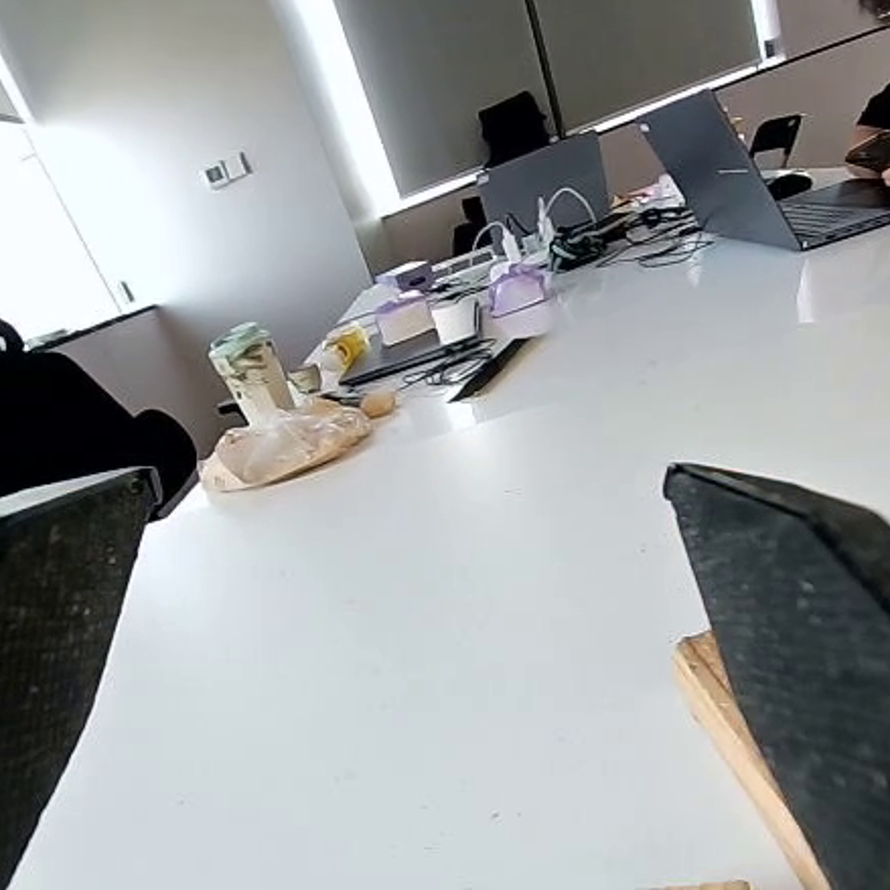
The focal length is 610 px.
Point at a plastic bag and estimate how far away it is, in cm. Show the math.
Position in the image: (305, 438)
Edge pixels: (201, 475), (365, 416)
Size in the image = √((365 − 201)² + (475 − 416)²) = 174 px
Real size ≈ 20.7 cm
Depth = focal length × real size / size in the image = 610 × 20.7 / 174 = 72.6 cm
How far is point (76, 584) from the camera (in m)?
0.08
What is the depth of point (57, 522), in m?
0.07
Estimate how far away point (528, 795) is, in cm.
24.8
